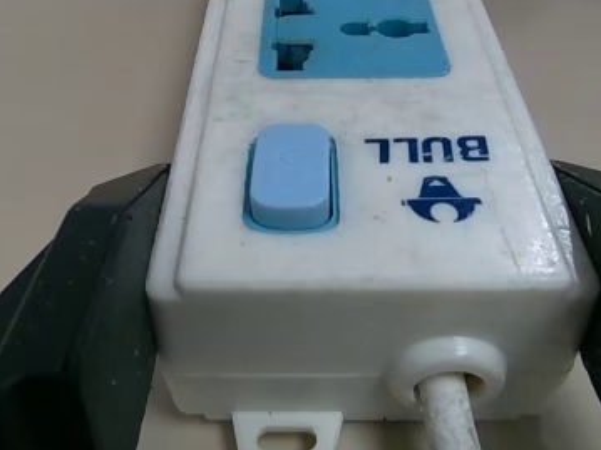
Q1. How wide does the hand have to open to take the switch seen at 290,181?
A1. Approx. 0.011 m

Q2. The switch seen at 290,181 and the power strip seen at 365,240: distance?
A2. Approx. 0.012 m

